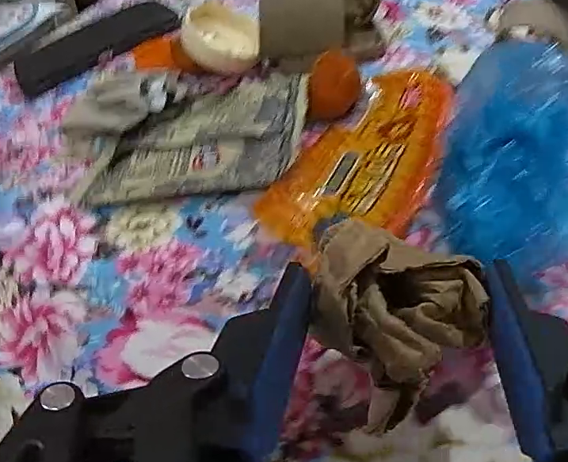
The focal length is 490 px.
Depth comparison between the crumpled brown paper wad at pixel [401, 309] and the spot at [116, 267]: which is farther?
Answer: The spot at [116, 267].
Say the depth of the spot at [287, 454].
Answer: 5.4 inches.
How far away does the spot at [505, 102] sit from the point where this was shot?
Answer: 6.0 inches.
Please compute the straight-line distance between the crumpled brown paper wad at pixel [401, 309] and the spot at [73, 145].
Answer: 9.9 inches.
